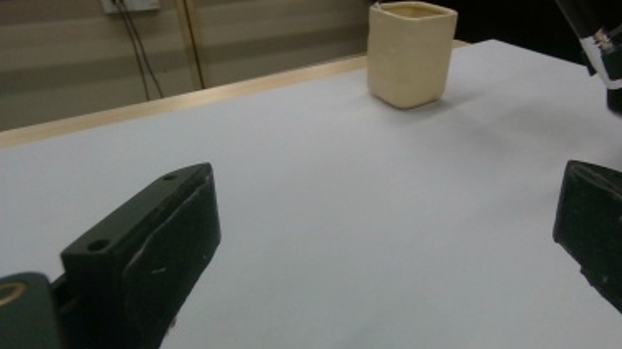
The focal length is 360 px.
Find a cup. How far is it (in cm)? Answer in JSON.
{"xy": [412, 25], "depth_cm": 37.7}
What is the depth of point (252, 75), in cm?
163.2
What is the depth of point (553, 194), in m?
0.307
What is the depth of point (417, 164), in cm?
34.1
